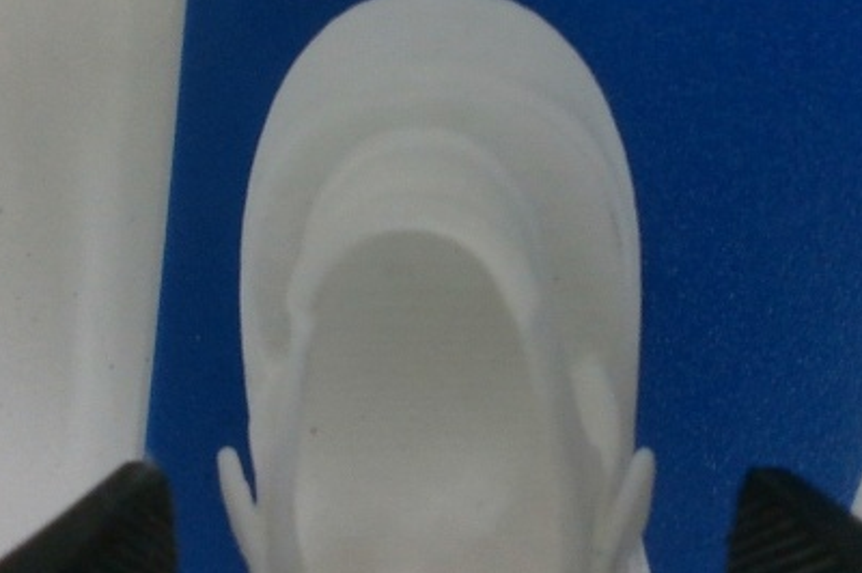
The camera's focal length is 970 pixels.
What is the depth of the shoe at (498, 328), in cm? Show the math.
True size ≈ 5.4 cm
Edges: (242, 328), (638, 328)
Size in the image = 638 - 242 = 396 px
Distance from the camera = focal length × true size / size in the image = 970 × 5.4 / 396 = 13.2 cm
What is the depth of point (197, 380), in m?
0.14
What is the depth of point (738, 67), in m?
0.12
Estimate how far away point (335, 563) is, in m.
0.14
